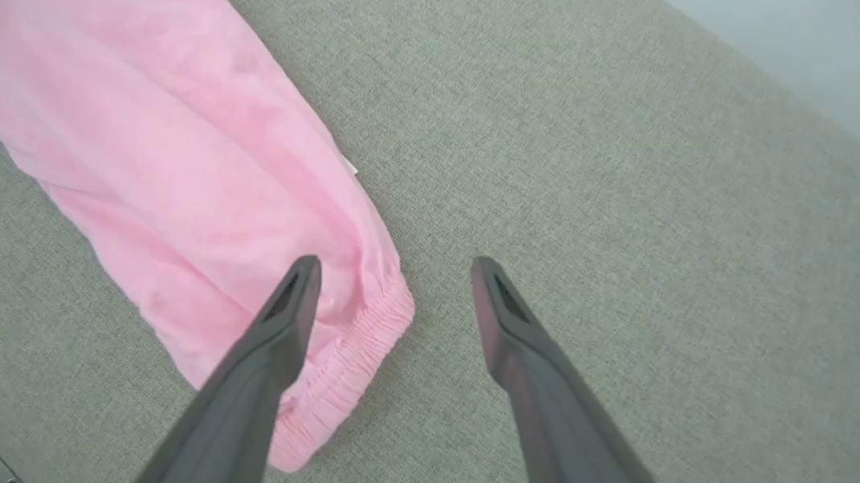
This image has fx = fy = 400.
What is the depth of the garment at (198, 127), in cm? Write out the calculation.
Actual size ≈ 12.8 cm
Opposite edges: (79, 229), (275, 62)
Size in the image = √((275 − 79)² + (229 − 62)²) = 257 px
Depth = focal length × actual size ÷ size in the image = 400 × 12.8 ÷ 257 = 19.9 cm
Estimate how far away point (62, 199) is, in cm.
19.5
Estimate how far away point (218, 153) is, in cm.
18.9
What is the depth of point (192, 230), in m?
0.180
